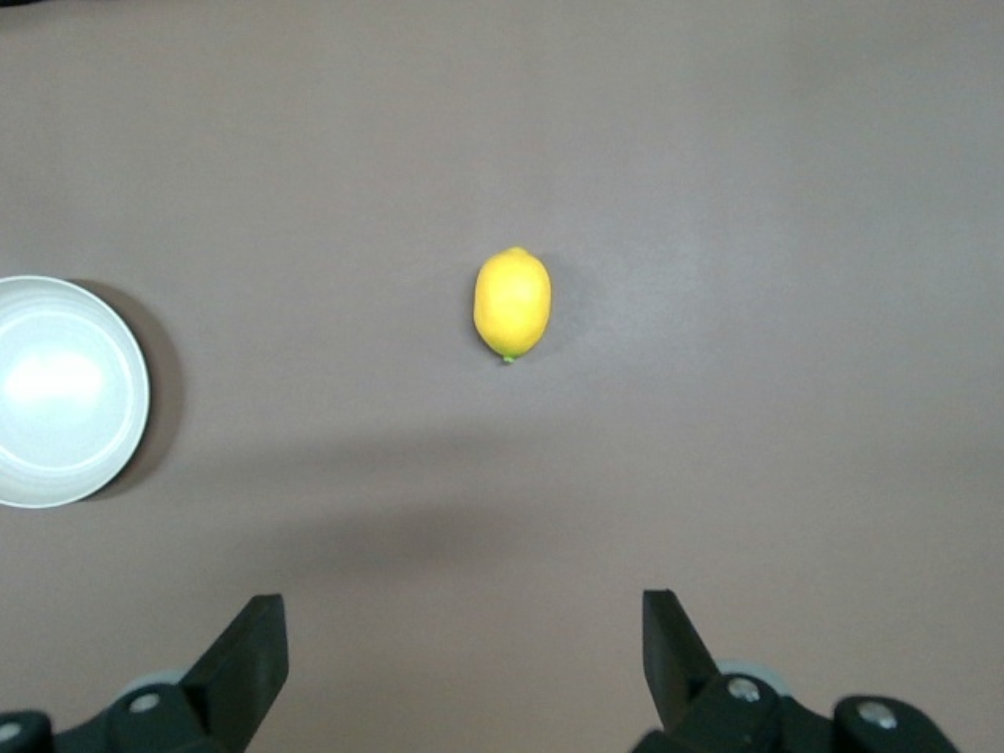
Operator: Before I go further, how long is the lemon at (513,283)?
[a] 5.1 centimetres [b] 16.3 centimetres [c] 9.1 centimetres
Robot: [c] 9.1 centimetres
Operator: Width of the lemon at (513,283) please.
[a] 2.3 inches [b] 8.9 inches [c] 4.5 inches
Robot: [a] 2.3 inches
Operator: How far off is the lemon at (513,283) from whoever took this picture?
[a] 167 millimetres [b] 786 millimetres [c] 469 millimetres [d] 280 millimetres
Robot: [c] 469 millimetres
